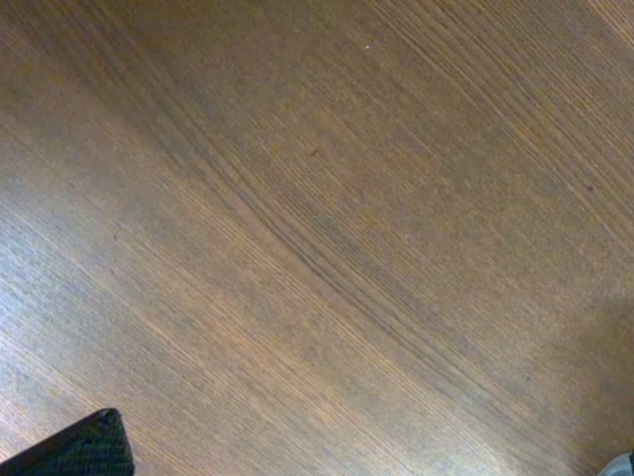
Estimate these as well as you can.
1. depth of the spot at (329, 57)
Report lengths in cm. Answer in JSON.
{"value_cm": 36.5}
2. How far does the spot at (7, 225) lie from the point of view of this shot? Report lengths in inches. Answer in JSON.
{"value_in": 15.5}
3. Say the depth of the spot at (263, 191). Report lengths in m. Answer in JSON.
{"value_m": 0.376}
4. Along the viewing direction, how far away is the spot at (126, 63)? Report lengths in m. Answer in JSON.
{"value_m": 0.376}
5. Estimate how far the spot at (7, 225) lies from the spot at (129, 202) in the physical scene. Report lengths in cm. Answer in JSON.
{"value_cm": 8.6}
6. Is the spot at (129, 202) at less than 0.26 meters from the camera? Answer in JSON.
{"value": false}
